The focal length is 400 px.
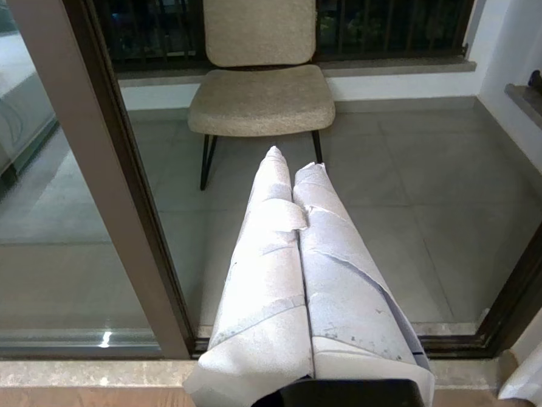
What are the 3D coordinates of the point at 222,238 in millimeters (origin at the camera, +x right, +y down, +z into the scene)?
(-207, 155, 1674)

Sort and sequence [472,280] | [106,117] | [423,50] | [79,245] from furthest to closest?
[423,50], [472,280], [79,245], [106,117]

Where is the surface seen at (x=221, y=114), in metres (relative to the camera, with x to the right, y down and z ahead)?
(-0.208, -0.368, 1.650)

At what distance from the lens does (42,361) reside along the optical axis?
1218 mm

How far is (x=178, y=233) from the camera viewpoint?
1706 millimetres

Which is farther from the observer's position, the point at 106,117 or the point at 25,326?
the point at 25,326

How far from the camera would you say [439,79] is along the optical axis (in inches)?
87.14

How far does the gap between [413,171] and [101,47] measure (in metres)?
1.605

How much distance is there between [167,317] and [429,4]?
1.967m

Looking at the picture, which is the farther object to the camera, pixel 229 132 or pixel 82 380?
pixel 229 132

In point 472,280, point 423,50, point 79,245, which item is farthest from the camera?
point 423,50

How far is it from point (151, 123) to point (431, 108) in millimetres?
1613

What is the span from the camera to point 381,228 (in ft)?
5.449

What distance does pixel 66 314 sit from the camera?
1.122 metres

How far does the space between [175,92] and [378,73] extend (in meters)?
1.163

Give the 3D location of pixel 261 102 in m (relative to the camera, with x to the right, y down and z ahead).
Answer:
(-0.041, -0.436, 1.723)

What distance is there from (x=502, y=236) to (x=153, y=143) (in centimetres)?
177.0

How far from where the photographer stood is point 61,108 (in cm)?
62.4

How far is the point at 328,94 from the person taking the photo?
1.712 meters

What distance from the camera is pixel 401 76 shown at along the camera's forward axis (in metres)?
2.219

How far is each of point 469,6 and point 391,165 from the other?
91.3cm

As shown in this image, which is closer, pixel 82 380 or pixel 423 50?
pixel 82 380

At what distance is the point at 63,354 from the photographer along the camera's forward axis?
3.972 ft
